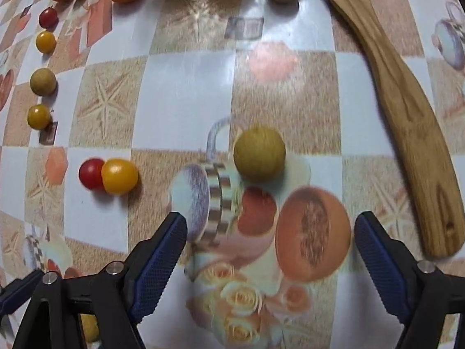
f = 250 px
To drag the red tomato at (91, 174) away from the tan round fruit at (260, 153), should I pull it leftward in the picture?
yes
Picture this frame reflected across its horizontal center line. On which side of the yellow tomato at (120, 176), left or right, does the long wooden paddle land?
right
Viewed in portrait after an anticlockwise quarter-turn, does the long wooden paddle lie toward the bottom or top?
top
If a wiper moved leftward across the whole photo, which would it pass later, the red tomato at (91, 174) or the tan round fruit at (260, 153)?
the red tomato
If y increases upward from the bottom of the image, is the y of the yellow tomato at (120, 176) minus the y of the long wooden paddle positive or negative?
negative
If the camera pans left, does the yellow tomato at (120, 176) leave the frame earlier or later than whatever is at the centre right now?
later
